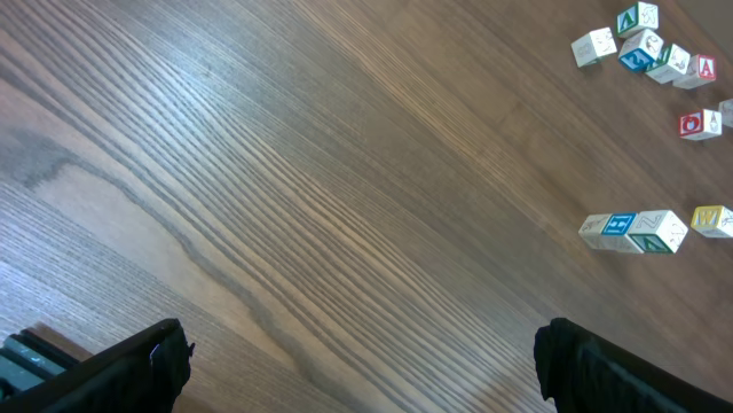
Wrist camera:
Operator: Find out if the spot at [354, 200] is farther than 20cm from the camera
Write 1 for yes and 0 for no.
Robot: 1
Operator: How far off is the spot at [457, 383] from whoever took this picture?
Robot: about 37.4cm
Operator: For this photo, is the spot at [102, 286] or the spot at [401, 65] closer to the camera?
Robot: the spot at [102, 286]
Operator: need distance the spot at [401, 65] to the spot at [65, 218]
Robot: about 33.2cm
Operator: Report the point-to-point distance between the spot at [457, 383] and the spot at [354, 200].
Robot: about 21.2cm
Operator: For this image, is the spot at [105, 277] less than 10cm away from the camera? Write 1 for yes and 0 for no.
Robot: 0
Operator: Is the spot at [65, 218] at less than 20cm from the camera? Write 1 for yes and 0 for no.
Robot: 0
